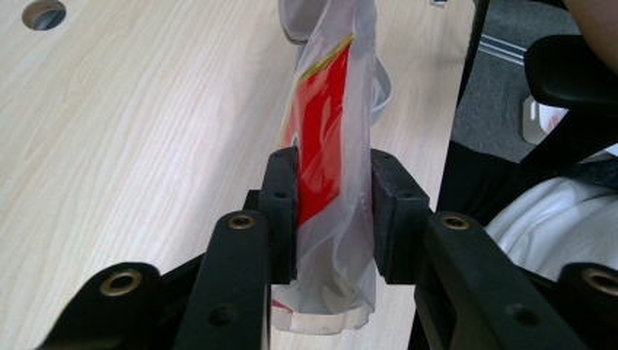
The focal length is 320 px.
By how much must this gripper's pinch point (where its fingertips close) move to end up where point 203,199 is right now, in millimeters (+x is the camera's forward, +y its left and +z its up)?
(223, 115, -30)

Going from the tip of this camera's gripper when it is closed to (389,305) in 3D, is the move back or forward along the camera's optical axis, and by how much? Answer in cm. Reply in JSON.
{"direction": "forward", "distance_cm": 20.6}

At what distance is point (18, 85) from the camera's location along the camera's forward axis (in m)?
0.354

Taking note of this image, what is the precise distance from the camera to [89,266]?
11.91 inches

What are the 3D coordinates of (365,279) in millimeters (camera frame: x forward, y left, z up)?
(96, -17, -32)

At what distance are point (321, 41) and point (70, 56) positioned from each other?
1.289 feet

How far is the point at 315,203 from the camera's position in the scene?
95 millimetres

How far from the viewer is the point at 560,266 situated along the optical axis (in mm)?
308

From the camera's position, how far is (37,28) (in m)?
0.381

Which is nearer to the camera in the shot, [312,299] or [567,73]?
[312,299]

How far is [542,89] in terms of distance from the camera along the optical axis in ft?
1.155

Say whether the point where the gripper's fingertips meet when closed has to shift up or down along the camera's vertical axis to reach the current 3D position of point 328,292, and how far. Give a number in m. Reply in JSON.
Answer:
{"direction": "down", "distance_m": 0.041}

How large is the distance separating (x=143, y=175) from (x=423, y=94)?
338 mm

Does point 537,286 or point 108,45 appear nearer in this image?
point 537,286

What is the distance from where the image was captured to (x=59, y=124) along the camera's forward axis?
0.343 m

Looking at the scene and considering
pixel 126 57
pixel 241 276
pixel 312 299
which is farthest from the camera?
pixel 126 57

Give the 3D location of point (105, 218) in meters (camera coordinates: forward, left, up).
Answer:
(0.317, 0.205, -0.043)

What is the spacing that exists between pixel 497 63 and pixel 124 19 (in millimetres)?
1254

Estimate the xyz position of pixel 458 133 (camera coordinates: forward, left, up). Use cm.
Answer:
(107.3, -50.8, 14.2)

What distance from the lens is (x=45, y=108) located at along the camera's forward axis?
1.141 feet

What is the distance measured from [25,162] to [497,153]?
1186 millimetres

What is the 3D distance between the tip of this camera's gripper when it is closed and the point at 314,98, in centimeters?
2.2

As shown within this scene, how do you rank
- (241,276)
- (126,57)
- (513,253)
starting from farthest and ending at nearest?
(126,57) → (513,253) → (241,276)

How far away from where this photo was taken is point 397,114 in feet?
1.248

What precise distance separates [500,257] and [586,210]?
1.266 feet

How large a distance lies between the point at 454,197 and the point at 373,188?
36.5cm

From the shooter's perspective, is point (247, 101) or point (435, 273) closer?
point (435, 273)
